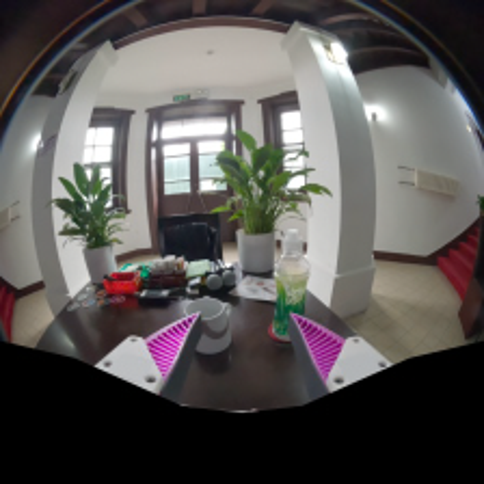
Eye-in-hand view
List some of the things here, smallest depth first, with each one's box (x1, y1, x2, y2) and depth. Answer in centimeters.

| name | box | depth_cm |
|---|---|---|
| green plastic bottle | [268, 229, 311, 341] | 32.2 |
| gray mug | [186, 296, 231, 354] | 32.9 |
| red plastic basket | [104, 270, 143, 294] | 55.1 |
| white paper | [229, 277, 277, 302] | 60.9 |
| potted green plant | [212, 130, 331, 272] | 71.7 |
| black chair | [158, 214, 223, 261] | 113.9 |

